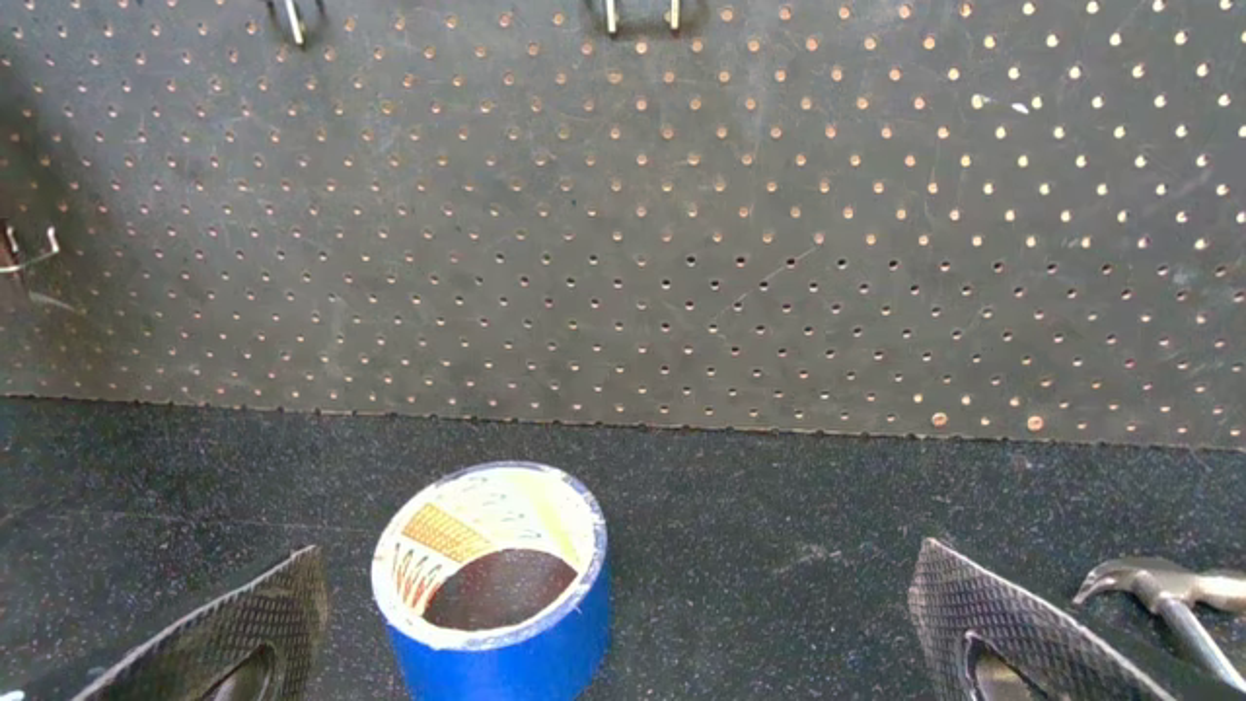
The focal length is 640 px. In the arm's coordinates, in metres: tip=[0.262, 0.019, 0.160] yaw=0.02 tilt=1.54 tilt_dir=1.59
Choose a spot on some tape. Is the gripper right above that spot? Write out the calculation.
Tape: pixel (509, 653)
Where the gripper would land: below the image
Offset right in the image ~ -0.039 m
Offset up in the image ~ 0.058 m
Image right, in the arm's axes = (cos(yaw), sin(yaw)) = (cos(0.02), sin(0.02)) = (1.000, 0.020)
Image up, in the arm's axes = (-sin(yaw), cos(yaw)) = (-0.020, 1.000)
Move = offset right * image right + offset up * image up = -0.039 * (1.000, 0.020) + 0.058 * (-0.020, 1.000) = (-0.040, 0.057) m
Target = tip + move = (0.262, 0.019) + (-0.040, 0.057) = (0.222, 0.076) m
Distance to move = sqrt((-0.040)**2 + 0.057**2) = 0.070 m
Lined up (within 0.02 m)? 0.070 >= 0.02, so no
